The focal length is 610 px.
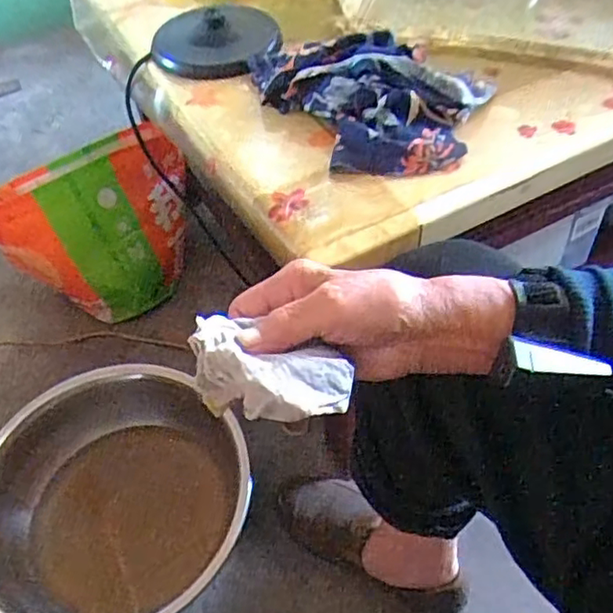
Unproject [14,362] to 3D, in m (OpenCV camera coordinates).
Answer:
(-0.522, 0.100, 1.099)

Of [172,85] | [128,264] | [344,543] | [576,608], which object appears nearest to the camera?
[576,608]

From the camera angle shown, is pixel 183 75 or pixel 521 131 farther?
pixel 183 75

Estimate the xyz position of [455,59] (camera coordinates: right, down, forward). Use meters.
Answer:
(0.172, -0.287, 0.713)

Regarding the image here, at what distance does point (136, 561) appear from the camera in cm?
89.6

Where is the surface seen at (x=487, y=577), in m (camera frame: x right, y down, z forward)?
(0.231, 0.344, 0.782)

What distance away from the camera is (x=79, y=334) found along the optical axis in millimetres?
1112

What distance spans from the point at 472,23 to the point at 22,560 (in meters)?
0.87

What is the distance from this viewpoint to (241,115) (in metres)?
0.65

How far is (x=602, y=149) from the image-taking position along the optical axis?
0.61m

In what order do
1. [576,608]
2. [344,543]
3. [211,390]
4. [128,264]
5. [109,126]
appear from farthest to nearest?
[109,126]
[128,264]
[344,543]
[576,608]
[211,390]

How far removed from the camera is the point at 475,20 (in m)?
0.71

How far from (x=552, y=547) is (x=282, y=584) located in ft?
1.45

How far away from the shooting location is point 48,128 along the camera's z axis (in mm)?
1535

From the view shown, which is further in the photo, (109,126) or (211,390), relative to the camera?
(109,126)

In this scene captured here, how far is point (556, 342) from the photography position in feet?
1.30

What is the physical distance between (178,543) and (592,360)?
0.73 metres

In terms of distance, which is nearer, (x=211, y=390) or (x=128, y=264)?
(x=211, y=390)

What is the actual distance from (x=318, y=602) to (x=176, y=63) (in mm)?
700

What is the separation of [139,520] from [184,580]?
0.366 ft

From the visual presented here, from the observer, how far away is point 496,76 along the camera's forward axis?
2.176 ft

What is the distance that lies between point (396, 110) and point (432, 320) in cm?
28.5

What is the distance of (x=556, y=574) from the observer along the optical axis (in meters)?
0.49
